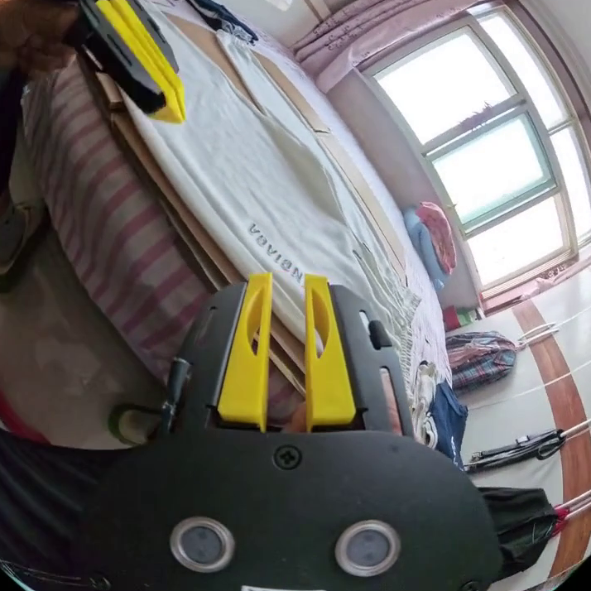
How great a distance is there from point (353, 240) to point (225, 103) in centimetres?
48.3

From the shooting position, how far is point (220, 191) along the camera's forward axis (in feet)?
1.075

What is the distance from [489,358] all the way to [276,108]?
2.949 m

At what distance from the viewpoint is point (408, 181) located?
2550mm

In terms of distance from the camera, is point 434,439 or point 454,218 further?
point 454,218

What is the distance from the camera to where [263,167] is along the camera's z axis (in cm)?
44.5

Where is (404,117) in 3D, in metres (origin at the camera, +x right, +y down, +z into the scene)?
(1.498, -2.351, 2.376)

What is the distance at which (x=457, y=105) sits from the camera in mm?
2050

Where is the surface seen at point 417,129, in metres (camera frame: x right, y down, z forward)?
(1.702, -2.219, 2.442)

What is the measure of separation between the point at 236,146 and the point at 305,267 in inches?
11.17

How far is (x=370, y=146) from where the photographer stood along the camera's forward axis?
2.469m

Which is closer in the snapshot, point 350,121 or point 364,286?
point 364,286

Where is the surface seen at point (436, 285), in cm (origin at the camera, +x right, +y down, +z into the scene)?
(166.6, -10.1, 247.6)

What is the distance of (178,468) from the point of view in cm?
4.3

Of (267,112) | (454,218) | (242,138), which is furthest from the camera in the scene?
(454,218)

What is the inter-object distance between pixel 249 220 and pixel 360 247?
38.4 cm

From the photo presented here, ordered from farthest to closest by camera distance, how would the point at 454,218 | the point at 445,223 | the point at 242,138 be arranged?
the point at 454,218, the point at 445,223, the point at 242,138

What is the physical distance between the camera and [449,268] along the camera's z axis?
2.325 m

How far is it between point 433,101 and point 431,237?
202.8cm

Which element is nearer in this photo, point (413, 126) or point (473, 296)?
point (413, 126)

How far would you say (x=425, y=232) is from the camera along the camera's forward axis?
7.199ft

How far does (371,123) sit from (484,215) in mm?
2065

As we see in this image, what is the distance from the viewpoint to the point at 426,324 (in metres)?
1.369
